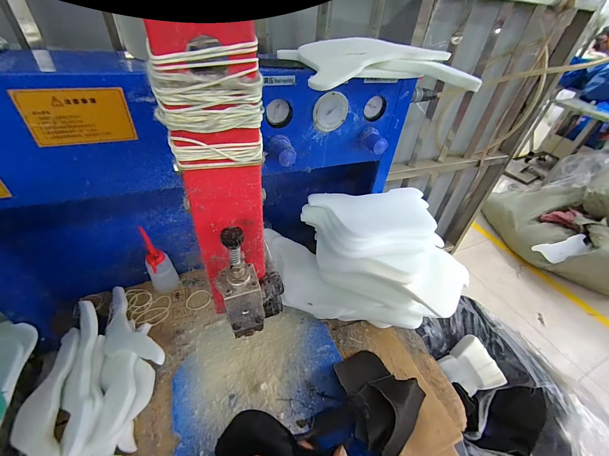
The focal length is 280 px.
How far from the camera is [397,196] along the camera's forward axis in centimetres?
56.4

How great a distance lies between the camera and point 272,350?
526 mm

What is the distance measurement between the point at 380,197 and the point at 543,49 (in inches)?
22.00

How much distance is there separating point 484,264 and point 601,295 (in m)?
0.543

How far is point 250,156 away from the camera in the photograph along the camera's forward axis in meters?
0.205

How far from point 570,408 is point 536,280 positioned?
117.6 cm

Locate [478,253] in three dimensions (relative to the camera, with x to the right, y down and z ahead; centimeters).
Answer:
(107.5, 16.0, 173.0)

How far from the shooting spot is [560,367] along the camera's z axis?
1288 mm

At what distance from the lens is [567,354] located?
1289 mm

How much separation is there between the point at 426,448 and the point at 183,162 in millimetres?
537

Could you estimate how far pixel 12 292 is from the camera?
1.453 ft

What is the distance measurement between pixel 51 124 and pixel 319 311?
1.589 feet

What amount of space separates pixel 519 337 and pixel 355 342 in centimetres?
57.5

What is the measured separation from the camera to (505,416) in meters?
0.759

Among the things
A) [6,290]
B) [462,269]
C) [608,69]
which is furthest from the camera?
[608,69]

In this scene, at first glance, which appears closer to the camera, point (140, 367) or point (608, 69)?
point (140, 367)

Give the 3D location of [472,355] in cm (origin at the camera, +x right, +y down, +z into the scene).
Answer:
(44.4, 33.8, 74.0)

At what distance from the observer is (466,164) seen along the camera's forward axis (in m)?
0.829

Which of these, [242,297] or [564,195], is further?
[564,195]

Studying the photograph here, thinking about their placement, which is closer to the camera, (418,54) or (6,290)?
(418,54)

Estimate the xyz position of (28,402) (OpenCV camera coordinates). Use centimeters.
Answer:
(-42.3, 26.7, 42.8)

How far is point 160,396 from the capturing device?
0.463 meters

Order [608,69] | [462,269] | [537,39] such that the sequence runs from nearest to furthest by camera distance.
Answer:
[462,269] < [537,39] < [608,69]
